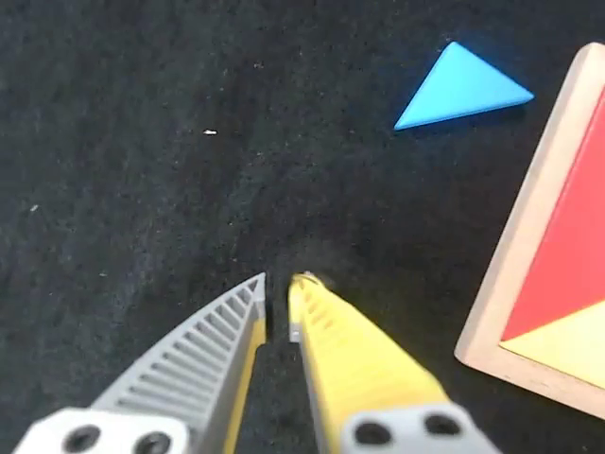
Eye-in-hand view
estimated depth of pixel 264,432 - 6 inches
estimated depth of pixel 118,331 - 6 inches
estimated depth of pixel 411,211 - 6 inches
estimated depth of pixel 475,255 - 6 inches
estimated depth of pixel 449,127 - 6 inches
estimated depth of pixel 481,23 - 6 inches
